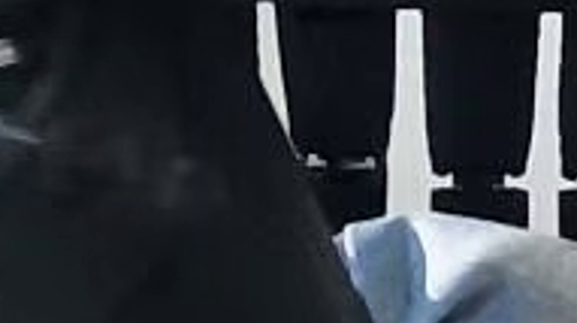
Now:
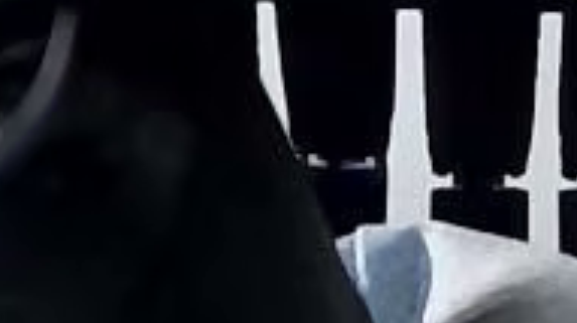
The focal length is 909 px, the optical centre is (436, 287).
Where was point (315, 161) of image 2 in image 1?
on the gripper
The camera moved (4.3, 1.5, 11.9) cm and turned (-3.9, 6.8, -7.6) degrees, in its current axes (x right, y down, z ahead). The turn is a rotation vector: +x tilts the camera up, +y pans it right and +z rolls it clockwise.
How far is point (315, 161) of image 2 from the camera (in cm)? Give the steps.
Same point in image 1: it moves with the camera, so can't triangulate
Estimated depth: about 12.9 cm
